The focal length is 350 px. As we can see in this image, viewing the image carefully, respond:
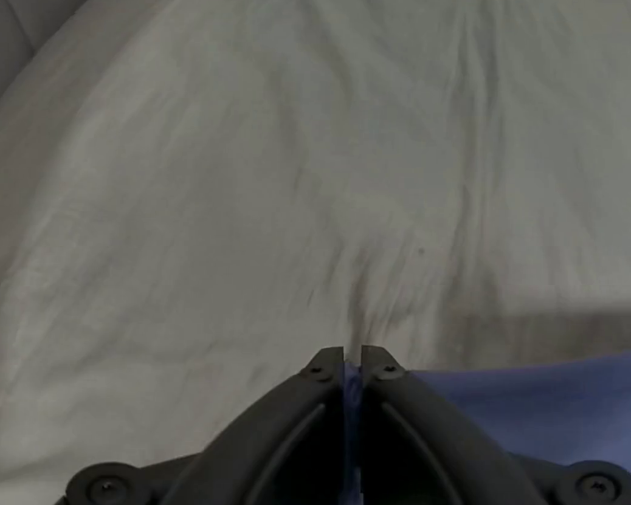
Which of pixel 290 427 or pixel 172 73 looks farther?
pixel 172 73

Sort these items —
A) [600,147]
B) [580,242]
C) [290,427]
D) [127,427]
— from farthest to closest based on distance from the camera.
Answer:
1. [600,147]
2. [580,242]
3. [127,427]
4. [290,427]

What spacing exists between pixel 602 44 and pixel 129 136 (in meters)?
0.558

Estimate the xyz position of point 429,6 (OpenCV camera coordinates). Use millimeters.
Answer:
(122, -270, 301)

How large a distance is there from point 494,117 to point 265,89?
7.51 inches

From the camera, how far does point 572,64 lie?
267 mm

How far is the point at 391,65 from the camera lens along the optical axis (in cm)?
26.4

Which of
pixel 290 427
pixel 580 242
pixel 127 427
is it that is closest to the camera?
pixel 290 427

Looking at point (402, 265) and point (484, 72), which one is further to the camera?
point (484, 72)

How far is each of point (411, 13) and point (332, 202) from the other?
0.815 ft

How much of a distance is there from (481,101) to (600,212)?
5.34 inches

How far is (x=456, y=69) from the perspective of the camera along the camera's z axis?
0.858ft

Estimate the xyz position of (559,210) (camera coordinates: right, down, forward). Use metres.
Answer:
(0.178, -0.026, 0.210)

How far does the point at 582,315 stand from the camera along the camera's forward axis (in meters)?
0.184

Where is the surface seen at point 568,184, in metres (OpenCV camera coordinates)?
(0.196, -0.048, 0.217)

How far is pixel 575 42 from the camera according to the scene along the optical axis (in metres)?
0.284

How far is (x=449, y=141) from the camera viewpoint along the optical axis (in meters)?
0.233

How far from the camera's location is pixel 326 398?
85 millimetres

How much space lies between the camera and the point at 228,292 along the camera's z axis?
0.670 ft

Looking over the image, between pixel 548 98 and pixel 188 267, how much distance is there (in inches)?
13.14

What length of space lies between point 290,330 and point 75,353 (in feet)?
0.490

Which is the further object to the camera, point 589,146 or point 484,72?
point 484,72

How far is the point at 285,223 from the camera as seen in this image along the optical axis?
0.218 meters
